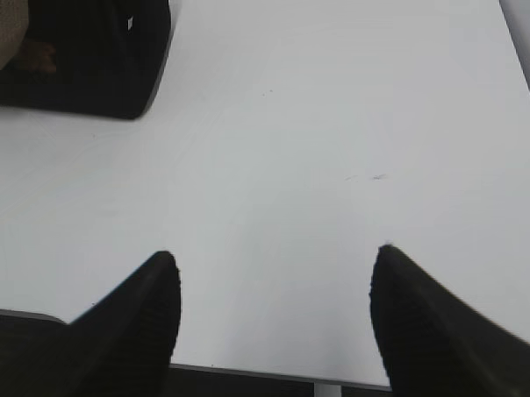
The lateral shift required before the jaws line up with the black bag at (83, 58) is 0.163 metres to the left.
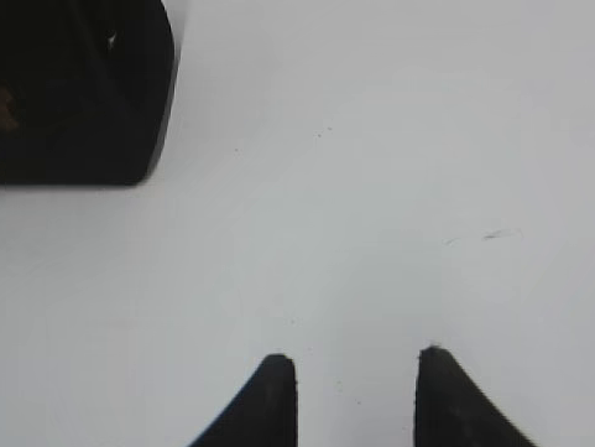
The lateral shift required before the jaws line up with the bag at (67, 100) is 0.172 metres to the left.
